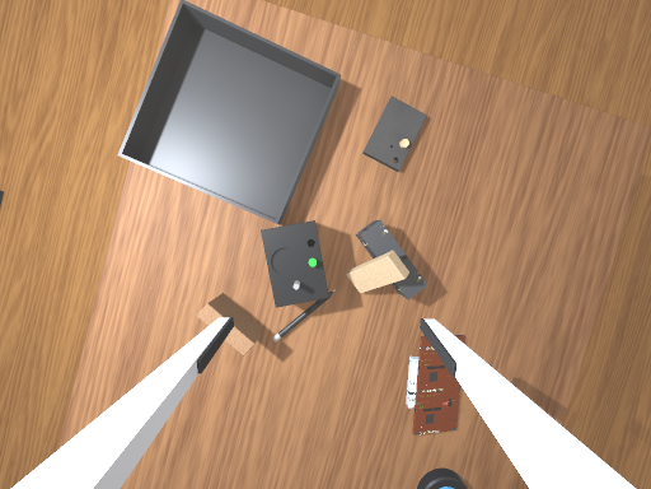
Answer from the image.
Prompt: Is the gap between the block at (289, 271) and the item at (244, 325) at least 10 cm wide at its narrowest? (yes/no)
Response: no

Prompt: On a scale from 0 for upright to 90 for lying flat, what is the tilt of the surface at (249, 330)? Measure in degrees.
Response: 1°

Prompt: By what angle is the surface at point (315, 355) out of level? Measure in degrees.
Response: 0°

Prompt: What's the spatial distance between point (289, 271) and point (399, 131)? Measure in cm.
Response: 29 cm

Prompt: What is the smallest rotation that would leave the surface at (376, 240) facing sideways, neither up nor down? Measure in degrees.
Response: 90°

